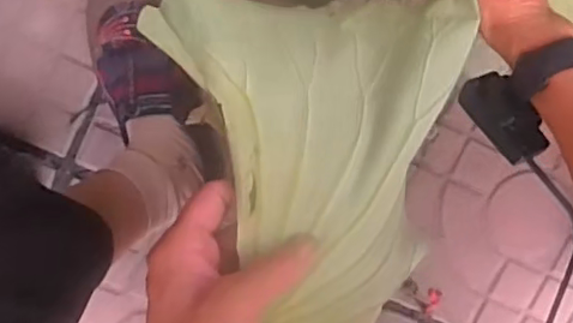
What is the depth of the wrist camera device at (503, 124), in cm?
51.6
